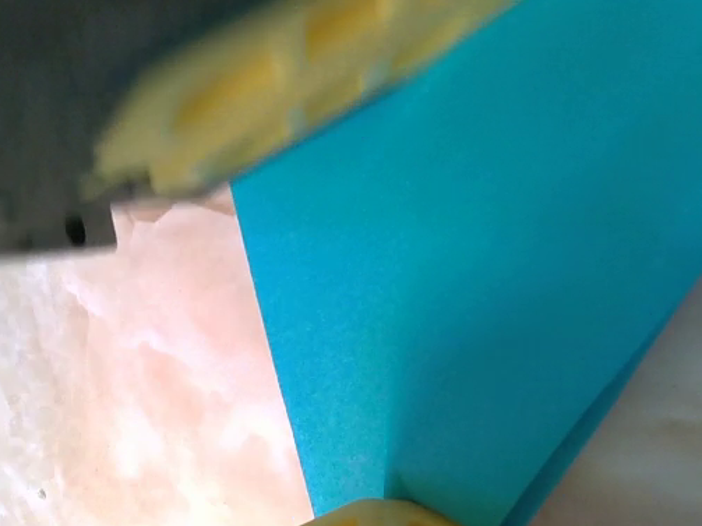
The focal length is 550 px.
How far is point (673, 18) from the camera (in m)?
0.059
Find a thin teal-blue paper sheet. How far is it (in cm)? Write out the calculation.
Position in the image: (475, 253)
Edge pixels: (378, 101), (668, 317)
Size in the image = sqrt((668 - 378)**2 + (317 - 101)**2) = 362 px
Physical size ~ 4.9 cm
Distance from the camera = focal length * physical size / size in the image = 550 * 4.9 / 362 = 7.4 cm
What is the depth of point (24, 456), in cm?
17.8
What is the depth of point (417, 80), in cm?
7.6
